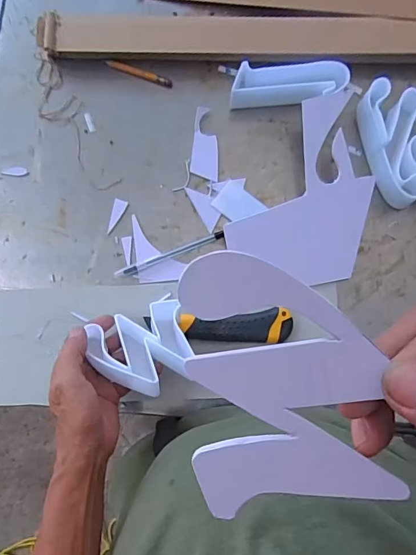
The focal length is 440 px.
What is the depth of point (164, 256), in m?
0.516
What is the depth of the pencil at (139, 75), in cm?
53.4
